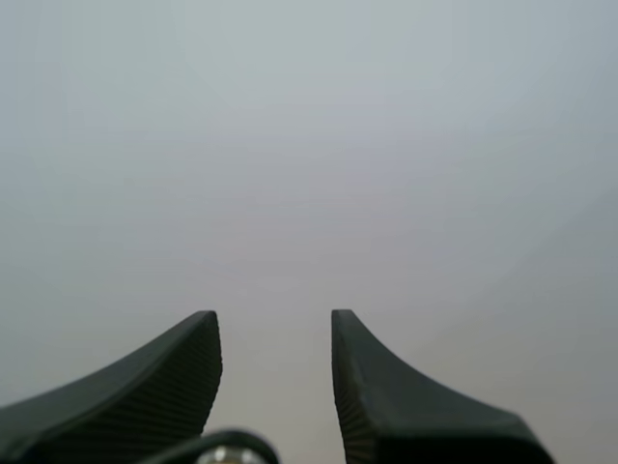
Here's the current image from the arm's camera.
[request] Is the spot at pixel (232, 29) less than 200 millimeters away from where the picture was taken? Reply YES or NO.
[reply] NO
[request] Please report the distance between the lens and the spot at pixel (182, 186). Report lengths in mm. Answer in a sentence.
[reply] Looking through the camera, the spot at pixel (182, 186) is about 420 millimeters away.
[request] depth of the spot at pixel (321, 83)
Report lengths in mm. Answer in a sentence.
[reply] The range from the camera to the spot at pixel (321, 83) is 406 millimeters.
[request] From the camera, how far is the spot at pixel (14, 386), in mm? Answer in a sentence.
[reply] The camera is separated from the spot at pixel (14, 386) by 446 millimeters.
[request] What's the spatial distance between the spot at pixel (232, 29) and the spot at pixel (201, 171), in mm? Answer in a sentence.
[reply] The Euclidean distance from the spot at pixel (232, 29) to the spot at pixel (201, 171) measures 157 millimeters.
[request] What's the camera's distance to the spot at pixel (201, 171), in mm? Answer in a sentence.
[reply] The spot at pixel (201, 171) lies at roughly 418 millimeters from the camera.
